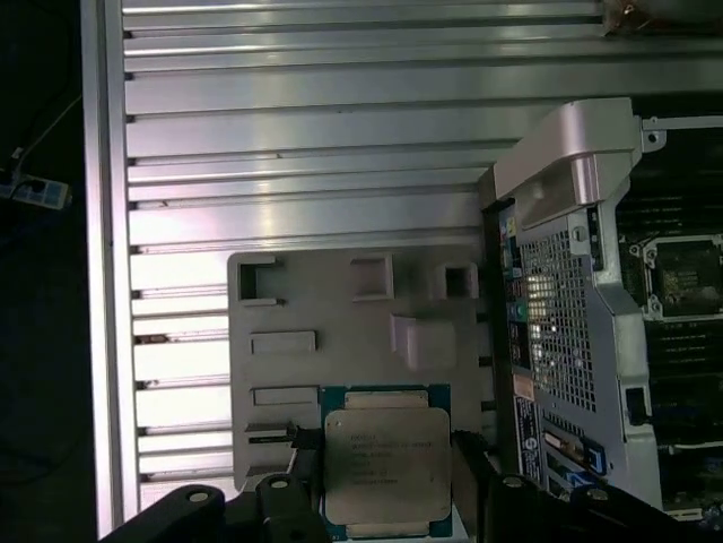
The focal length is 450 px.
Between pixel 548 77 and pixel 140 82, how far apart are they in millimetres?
379

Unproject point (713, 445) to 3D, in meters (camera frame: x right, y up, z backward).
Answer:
(0.253, -0.119, -0.316)

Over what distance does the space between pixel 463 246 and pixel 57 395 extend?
1222 millimetres

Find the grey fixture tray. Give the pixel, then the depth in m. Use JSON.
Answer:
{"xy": [339, 327], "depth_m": 0.392}

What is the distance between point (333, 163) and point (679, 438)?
35.2 centimetres

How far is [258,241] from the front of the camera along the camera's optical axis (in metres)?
0.40

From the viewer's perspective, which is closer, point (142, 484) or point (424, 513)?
point (424, 513)

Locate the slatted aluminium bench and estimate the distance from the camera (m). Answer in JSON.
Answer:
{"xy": [339, 112], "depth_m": 0.411}

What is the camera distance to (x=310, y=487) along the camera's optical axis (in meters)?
0.12

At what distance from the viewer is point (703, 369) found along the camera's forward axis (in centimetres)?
39.1

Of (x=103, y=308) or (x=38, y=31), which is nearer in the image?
(x=103, y=308)

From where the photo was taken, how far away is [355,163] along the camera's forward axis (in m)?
0.41

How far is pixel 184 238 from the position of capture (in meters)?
0.40

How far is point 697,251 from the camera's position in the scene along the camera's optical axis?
39.4 cm

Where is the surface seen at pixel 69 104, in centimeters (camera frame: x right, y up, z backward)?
(-79.7, 47.6, -121.6)

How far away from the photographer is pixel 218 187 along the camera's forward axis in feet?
1.32

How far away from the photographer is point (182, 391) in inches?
15.37

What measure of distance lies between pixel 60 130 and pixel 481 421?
134.0 cm

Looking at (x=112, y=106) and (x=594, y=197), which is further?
(x=112, y=106)
